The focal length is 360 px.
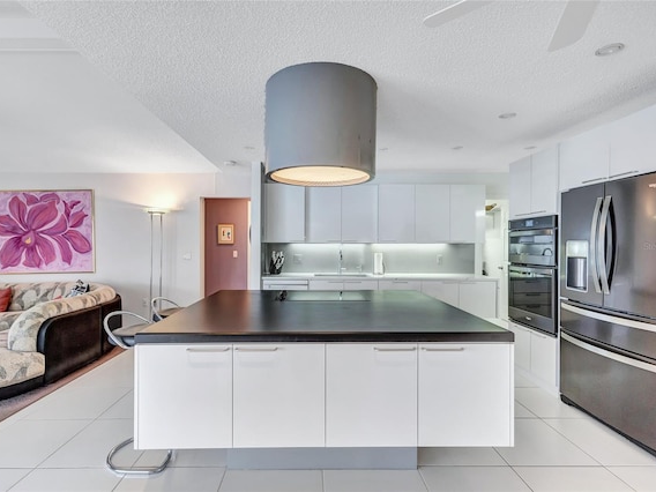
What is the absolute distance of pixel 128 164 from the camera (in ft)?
17.4

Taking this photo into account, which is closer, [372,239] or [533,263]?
[533,263]

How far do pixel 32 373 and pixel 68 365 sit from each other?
1.41 feet

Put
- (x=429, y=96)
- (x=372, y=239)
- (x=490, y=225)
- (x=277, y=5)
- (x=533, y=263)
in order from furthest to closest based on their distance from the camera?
1. (x=490, y=225)
2. (x=372, y=239)
3. (x=533, y=263)
4. (x=429, y=96)
5. (x=277, y=5)

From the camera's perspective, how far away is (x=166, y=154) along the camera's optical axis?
492 cm

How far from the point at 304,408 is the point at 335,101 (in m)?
1.58

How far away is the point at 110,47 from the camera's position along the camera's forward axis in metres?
1.76

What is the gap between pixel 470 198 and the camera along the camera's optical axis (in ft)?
16.6

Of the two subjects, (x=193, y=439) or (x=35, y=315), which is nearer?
(x=193, y=439)

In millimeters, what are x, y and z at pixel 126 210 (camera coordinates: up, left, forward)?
(558, 3192, 5623)

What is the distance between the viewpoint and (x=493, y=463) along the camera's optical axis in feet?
7.03

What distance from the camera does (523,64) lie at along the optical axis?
6.49 feet

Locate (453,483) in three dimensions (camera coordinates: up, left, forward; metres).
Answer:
(-1.26, -0.66, 1.95)

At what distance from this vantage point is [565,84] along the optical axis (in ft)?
7.34

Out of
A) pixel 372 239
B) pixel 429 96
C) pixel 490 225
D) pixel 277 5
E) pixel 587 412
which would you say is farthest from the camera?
pixel 490 225

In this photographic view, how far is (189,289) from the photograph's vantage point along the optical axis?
5679mm

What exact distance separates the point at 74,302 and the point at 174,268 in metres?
1.97

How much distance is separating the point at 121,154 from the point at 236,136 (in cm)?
259

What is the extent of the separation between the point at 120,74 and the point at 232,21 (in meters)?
0.90

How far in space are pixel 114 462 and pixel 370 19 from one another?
8.88 ft

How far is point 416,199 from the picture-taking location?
501 cm

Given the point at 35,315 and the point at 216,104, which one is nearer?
the point at 216,104

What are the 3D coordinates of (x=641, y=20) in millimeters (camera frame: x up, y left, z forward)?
(973, -1349, 1612)
